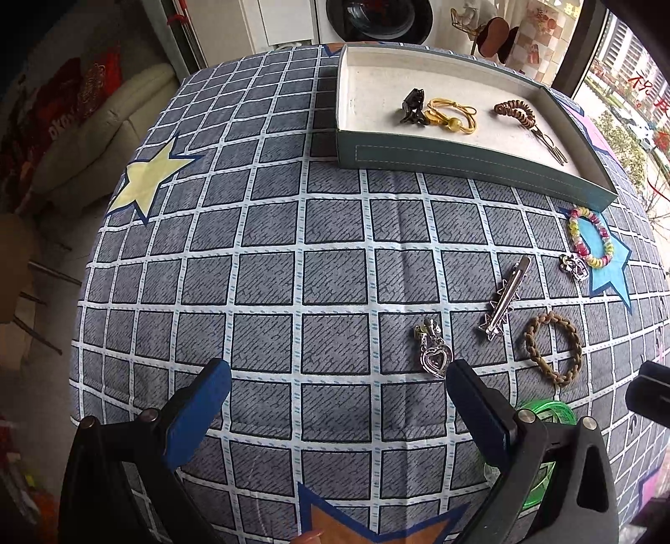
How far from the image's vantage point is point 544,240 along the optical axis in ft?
0.51

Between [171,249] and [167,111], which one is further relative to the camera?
[167,111]

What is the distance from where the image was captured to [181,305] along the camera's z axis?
152mm

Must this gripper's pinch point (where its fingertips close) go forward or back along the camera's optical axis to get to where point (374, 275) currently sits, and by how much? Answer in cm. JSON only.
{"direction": "forward", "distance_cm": 2.0}

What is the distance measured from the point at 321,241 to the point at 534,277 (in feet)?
0.50

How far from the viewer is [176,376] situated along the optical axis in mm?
137

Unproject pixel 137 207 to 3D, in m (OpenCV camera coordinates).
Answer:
(-0.195, -0.076, 0.187)

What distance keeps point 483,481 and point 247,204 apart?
247 mm

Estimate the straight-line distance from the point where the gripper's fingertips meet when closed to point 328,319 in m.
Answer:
0.02

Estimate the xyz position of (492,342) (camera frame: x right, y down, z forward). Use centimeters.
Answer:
(9.4, 3.4, 13.4)

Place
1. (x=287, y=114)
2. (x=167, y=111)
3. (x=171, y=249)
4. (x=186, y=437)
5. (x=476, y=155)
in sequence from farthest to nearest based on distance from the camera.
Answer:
(x=167, y=111)
(x=287, y=114)
(x=171, y=249)
(x=476, y=155)
(x=186, y=437)

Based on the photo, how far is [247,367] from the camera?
13.8 cm

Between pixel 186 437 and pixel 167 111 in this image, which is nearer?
pixel 186 437

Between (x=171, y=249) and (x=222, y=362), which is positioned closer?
(x=222, y=362)

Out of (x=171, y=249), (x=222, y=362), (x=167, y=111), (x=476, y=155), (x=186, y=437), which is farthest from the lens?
(x=167, y=111)

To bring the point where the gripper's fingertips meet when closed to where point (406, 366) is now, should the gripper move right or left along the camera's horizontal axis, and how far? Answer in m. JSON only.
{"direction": "right", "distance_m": 0.038}

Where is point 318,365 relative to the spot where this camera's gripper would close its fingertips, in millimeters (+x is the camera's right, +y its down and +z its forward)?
(-10, 8, 6)

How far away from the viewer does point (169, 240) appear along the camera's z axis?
0.17 metres

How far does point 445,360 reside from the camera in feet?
0.43

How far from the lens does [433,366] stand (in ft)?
0.43

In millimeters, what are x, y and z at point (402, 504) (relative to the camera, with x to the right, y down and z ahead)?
(37, 125, 105)

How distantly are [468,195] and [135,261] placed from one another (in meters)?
0.27

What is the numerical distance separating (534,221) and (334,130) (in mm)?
185

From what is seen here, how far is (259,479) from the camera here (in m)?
0.12

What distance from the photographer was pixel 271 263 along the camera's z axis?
15.8 cm

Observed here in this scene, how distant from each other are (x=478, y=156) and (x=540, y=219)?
0.08 metres

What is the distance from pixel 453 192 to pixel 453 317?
0.09m
